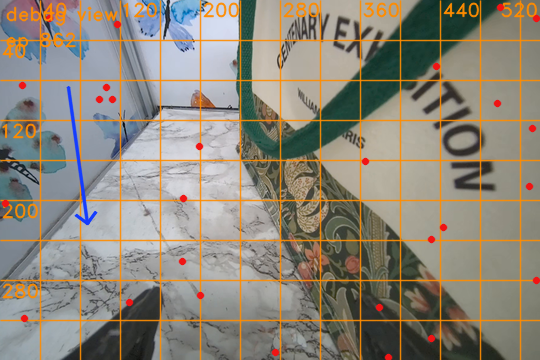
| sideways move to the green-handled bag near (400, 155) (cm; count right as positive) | +6 |
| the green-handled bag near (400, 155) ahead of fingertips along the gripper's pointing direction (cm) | 2 |
